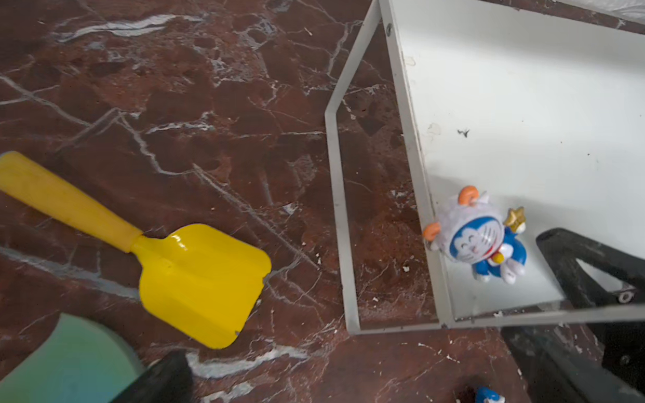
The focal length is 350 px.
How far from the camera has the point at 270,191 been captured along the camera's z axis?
0.332 metres

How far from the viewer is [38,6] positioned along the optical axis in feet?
1.106

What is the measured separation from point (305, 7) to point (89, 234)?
0.310 meters

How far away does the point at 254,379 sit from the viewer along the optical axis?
28.6 cm

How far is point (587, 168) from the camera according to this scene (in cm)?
20.9

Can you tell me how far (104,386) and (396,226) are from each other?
248 millimetres

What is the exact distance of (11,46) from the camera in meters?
0.321

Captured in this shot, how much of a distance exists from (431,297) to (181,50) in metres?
0.335

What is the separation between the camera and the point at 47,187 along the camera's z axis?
269 mm

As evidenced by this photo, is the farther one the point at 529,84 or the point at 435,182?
the point at 529,84

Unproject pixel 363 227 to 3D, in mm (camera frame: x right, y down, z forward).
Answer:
(42, 23, 341)

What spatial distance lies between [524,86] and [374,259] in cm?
19.0

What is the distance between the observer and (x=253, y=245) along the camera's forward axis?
0.314 m

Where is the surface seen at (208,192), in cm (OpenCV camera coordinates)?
(-9.7, -0.9, 31.9)

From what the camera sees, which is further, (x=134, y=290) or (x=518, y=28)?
(x=134, y=290)

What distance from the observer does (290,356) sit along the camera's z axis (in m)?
0.295

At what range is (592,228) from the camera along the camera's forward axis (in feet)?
0.638

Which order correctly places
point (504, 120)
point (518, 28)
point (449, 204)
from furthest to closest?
point (518, 28) > point (504, 120) > point (449, 204)

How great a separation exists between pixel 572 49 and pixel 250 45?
0.305 m

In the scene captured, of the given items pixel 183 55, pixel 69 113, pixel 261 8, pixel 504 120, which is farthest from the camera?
pixel 261 8

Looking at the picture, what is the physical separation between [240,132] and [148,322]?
0.539 ft

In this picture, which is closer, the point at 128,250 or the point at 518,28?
the point at 518,28

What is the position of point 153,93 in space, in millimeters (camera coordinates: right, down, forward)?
(-153, -95, 336)
